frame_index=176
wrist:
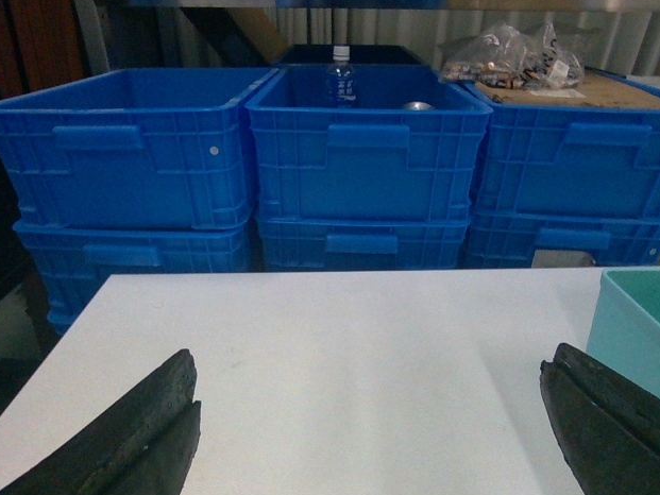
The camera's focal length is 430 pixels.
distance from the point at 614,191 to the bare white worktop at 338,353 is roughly 481 mm
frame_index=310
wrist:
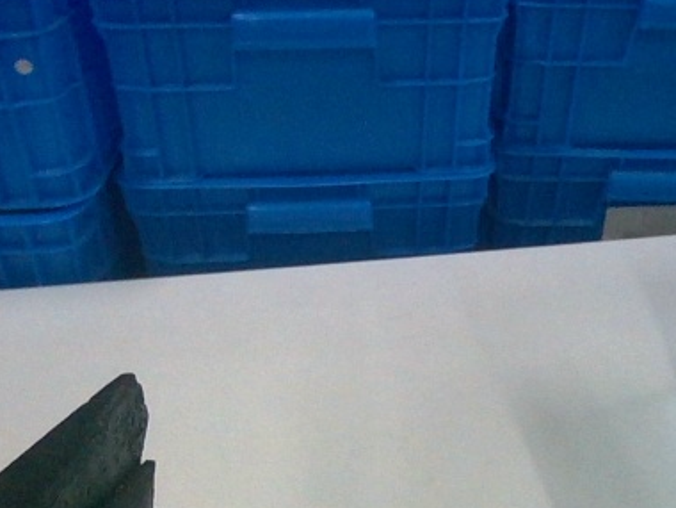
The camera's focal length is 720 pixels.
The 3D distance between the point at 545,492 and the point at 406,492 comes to 74 mm.
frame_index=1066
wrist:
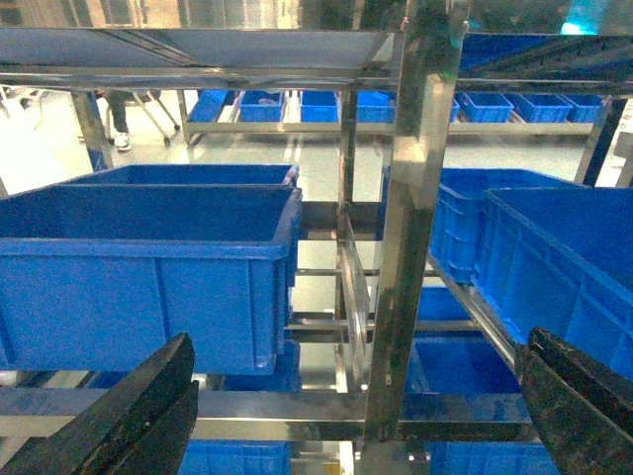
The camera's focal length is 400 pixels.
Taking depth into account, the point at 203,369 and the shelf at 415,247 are 311 mm apart.
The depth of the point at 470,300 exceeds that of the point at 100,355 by 220 mm.
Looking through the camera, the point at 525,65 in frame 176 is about 764 mm away.
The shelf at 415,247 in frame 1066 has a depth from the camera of 318 mm.
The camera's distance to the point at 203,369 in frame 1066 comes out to 483 mm.
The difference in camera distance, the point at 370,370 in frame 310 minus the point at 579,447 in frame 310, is 65 mm.
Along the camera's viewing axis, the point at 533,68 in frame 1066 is 516 mm out.
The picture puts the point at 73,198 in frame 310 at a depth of 549 mm.
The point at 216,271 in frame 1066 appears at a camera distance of 431 mm.
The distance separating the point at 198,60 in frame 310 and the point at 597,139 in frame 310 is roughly 351 mm.
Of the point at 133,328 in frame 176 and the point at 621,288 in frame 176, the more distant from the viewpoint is the point at 133,328 in frame 176.
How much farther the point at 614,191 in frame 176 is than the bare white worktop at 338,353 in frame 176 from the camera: 166 mm.
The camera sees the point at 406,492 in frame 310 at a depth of 390 mm.
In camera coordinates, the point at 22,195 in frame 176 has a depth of 570 mm.
